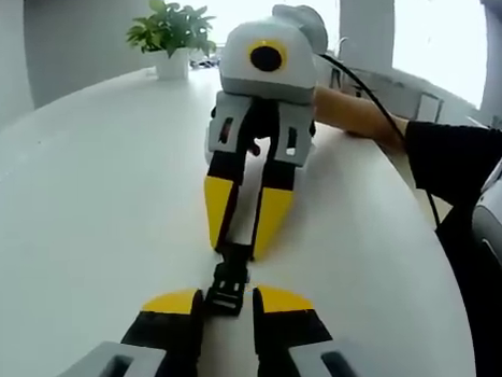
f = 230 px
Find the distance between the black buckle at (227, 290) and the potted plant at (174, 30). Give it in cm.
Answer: 90 centimeters
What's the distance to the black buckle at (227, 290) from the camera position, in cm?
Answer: 12 centimeters
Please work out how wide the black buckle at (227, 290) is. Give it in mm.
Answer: 19 millimeters
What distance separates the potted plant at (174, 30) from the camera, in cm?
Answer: 72 centimeters
